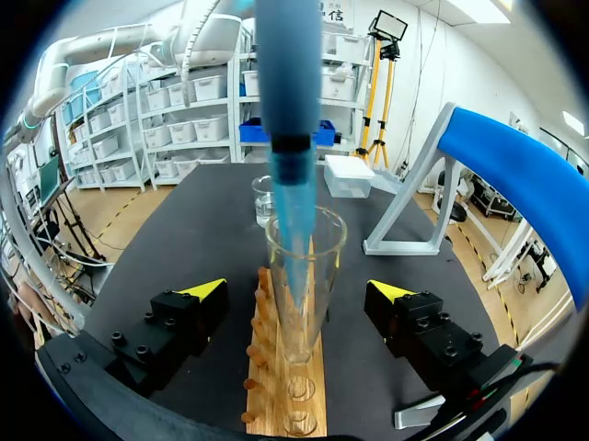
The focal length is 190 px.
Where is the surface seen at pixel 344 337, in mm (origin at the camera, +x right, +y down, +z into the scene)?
(57, 152, 199)

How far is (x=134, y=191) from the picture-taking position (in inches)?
74.83

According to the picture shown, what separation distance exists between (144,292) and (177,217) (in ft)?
0.65

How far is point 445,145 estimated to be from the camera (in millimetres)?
179

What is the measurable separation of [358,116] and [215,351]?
7.352ft

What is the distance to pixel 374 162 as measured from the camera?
1871 mm

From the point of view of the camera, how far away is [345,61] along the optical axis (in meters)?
1.20

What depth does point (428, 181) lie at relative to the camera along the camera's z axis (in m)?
2.35

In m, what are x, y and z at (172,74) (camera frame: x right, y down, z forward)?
(-1.337, -1.483, 1.327)

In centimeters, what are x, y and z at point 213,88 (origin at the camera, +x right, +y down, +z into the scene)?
(-76.8, -114.4, 137.5)

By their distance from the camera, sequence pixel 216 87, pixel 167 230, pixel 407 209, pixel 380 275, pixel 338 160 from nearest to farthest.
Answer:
pixel 380 275 → pixel 167 230 → pixel 407 209 → pixel 338 160 → pixel 216 87

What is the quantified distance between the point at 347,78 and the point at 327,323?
1.66m

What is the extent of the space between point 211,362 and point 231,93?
180.1 centimetres

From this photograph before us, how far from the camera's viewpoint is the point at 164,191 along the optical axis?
191.1 cm

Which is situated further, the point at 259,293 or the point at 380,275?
the point at 380,275

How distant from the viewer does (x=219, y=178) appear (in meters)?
0.53

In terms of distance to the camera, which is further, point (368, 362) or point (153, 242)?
point (153, 242)

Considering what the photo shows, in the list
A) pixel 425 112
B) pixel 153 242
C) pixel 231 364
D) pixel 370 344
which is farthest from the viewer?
pixel 425 112

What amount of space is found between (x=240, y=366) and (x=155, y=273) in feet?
0.69

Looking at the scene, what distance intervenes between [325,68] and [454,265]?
158.6 centimetres

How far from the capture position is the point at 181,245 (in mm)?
308

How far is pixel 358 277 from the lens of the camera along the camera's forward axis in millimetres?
279

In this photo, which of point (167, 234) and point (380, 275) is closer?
point (380, 275)
